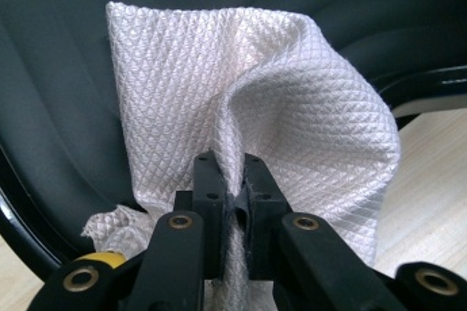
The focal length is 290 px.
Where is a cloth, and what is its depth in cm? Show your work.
Location: (253, 115)
Endpoints: (123, 130), (398, 141)
Size in pixels = sqrt((398 - 123)^2 + (141 - 130)^2) = 275 px
Physical size ≈ 11.1 cm
Distance = focal length * physical size / size in pixels = 290 * 11.1 / 275 = 11.7 cm
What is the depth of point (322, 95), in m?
0.100
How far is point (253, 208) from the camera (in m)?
0.080
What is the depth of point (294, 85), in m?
0.102
